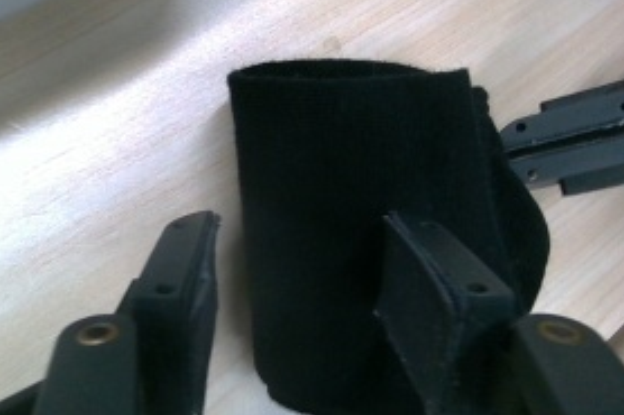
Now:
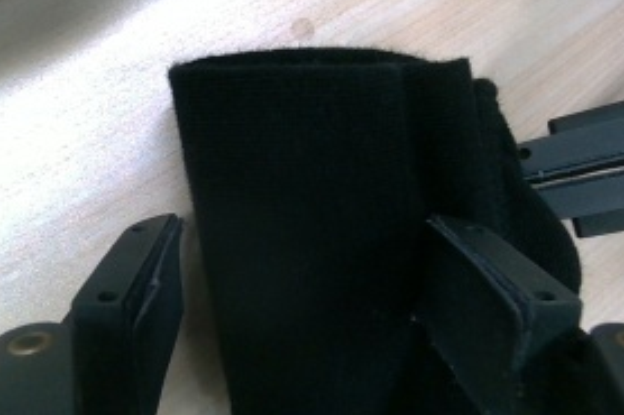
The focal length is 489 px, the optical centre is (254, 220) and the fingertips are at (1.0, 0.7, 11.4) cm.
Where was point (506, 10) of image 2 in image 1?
[493, 29]
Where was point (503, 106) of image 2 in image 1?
[492, 106]
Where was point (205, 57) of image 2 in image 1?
[257, 67]
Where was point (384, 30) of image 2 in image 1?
[396, 46]
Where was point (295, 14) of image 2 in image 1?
[326, 33]
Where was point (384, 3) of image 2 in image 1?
[396, 24]
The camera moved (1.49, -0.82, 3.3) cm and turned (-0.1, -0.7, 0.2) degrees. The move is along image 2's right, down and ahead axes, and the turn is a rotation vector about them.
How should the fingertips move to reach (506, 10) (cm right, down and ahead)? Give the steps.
Same point in image 1: (493, 29)
Lens distortion: small
Corrected for the turn = (493, 29) rotated by (0.1, 0.7, -0.2) degrees = (500, 26)
Parallax in y = 26 − 10 = 16 px
Pixels from centre = 26 − 220 = -194 px
Depth = (focal length × move down − pixels from centre × move ahead) ÷ parallax = (489 × (-0.82) − (-194) × 3.3) ÷ 16 = (-400.98 − (-640.2)) ÷ 16 = 239.22 ÷ 16 = 15.0 cm
Right of the camera ≈ 7.9 cm
Down from the camera ≈ -6.5 cm
Offset = (right, down, depth) − fingertips = (7.9, -6.5, 15.0) − (1.0, 0.7, 11.4) = (6.9, -7.2, 3.6) cm
Is that point where the fingertips would close? no
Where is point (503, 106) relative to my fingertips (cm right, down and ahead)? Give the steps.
Same point in image 1: (492, 106)
Lens distortion: small
Corrected for the turn = (492, 106) rotated by (0.1, 0.7, -0.2) degrees = (499, 104)
Parallax in x = 499 − 503 = -4 px, too small to triangulate
Depth ≈ 14.3 cm
Right of the camera = (x − centre x) × depth ÷ focal length = (503 − 254) × 14.3 ÷ 489 = 7.3 cm
Down from the camera = (y − centre y) × depth ÷ focal length = (106 − 220) × 14.3 ÷ 489 = -3.3 cm
Offset = (right, down, depth) − fingertips = (7.3, -3.3, 14.3) − (1.0, 0.7, 11.4) = (6.3, -4.0, 2.9) cm
Is that point where the fingertips would close? no
